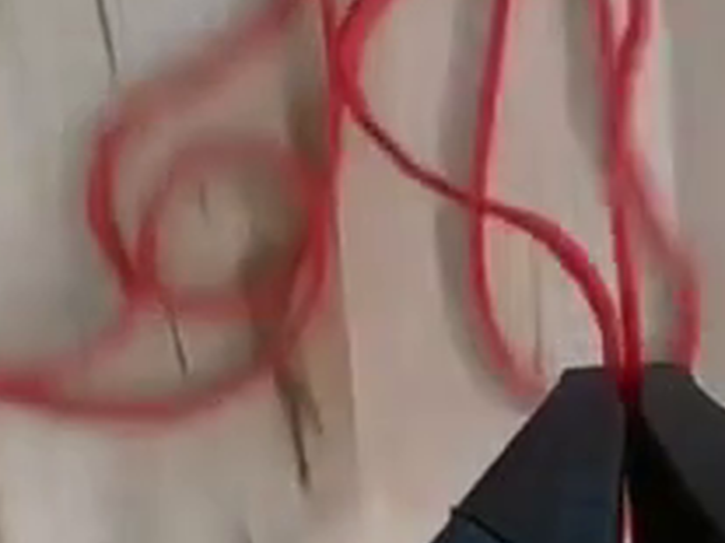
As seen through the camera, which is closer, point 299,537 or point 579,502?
point 579,502

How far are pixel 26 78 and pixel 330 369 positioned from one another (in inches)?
2.07

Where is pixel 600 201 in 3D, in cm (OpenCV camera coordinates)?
(3.1, -0.9, 14.4)

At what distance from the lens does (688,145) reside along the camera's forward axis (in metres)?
0.143

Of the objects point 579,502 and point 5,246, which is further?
point 5,246

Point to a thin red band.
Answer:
(439, 117)

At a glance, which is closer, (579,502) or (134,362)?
(579,502)

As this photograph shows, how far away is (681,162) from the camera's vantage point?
14.3cm

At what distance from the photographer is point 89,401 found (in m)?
0.151

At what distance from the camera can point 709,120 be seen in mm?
142

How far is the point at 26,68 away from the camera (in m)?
0.148

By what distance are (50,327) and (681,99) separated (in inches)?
3.36

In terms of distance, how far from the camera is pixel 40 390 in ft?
0.497

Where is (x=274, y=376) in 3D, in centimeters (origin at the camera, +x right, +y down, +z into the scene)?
(-1.1, 1.3, 14.9)

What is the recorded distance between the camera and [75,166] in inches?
5.85

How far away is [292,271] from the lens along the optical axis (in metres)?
0.148
